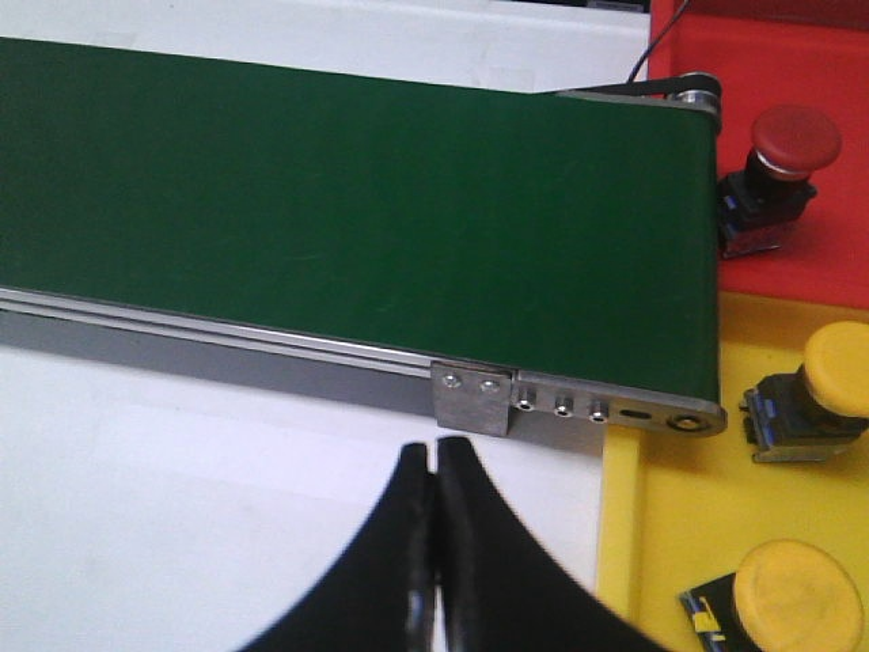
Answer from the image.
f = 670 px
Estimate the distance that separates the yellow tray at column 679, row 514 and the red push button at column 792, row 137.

Close to 17.7 centimeters.

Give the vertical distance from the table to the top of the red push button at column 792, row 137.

Its top is 7.4 centimeters up.

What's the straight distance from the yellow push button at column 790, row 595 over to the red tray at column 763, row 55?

35.6 centimeters

